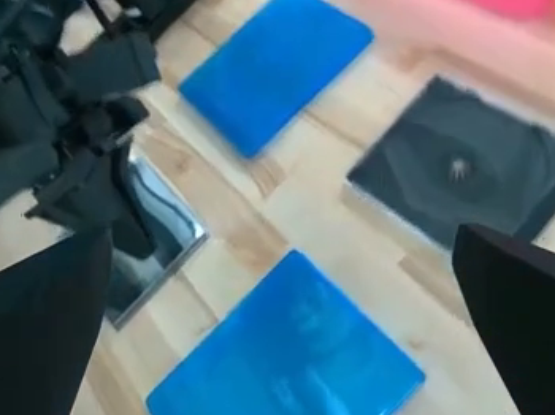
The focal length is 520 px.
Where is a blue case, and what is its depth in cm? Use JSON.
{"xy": [290, 49], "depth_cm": 52.6}
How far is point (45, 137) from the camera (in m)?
0.291
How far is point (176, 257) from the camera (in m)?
0.471
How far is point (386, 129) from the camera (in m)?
0.444
